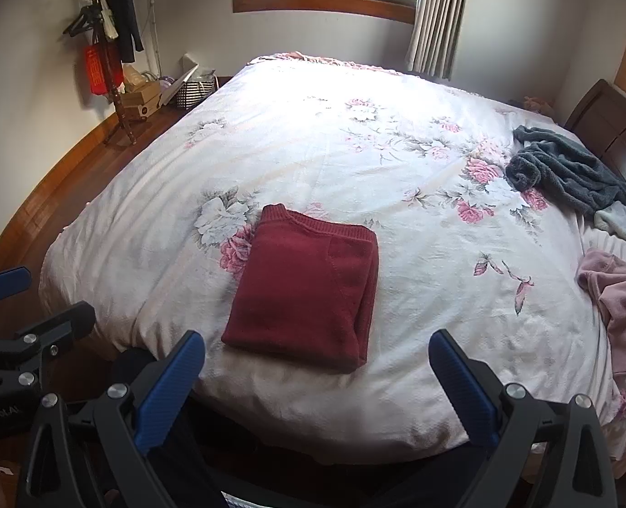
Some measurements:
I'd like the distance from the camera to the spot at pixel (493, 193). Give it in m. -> 0.708m
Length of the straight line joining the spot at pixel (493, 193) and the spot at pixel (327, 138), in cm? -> 55.7cm
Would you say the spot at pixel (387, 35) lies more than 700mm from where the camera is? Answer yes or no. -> yes
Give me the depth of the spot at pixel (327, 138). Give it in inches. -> 34.0in
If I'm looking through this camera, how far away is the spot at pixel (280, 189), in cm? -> 67.5cm
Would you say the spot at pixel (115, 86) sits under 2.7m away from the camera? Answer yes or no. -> yes
